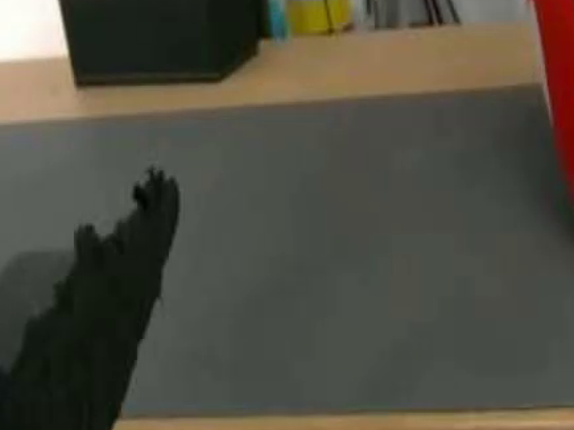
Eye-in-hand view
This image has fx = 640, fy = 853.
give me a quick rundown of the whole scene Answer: A dark grey mat covers most of a light wood-coloured surface. A dark boxy object sits at the upper left, with some blurry yellow and blue items behind, and something red is at the right edge. A black jagged-edged shape reaches in from the lower left.
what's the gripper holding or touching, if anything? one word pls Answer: Nothing
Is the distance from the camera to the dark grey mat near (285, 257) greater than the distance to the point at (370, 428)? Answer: Yes.
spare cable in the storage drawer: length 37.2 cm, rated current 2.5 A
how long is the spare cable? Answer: The spare cable is 37.2 cm long.
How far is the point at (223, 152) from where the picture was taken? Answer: Approx. 0.599 m.
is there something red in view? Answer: Yes, at the right edge.
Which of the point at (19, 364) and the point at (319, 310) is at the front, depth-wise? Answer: The point at (19, 364).
